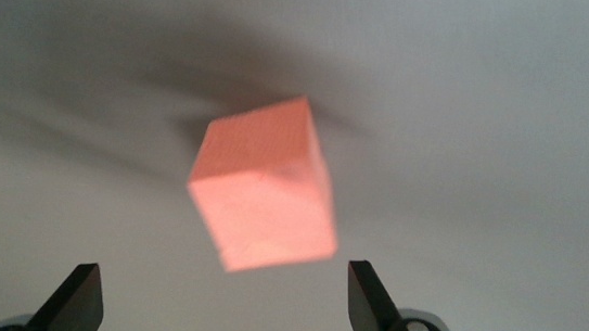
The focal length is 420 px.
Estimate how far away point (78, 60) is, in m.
0.237
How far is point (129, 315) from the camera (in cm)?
34.4
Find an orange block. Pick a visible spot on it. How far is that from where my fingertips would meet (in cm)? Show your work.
Where the fingertips would meet: pixel (225, 269), depth ≈ 16.4 cm
Orange block: pixel (258, 182), depth ≈ 19.7 cm
Forward = object depth − fingertip depth = 19.7 − 16.4 = 3.3 cm
Right of the fingertips ≈ 1.3 cm
Down from the fingertips ≈ -2.9 cm
Straight-line distance = √(forward² + right² + down²) = √(3.3² + 1.3² + (-2.9)²) = 4.6 cm
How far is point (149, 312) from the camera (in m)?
0.339
